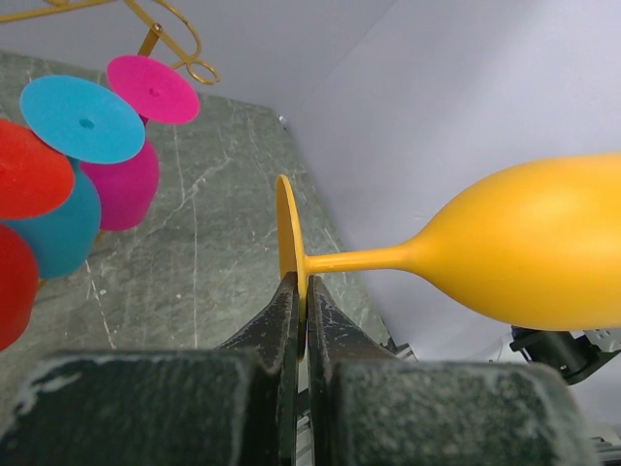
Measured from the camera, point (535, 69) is 0.715m away.
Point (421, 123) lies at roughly 0.867m from the camera.
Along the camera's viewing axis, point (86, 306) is 0.512m out.
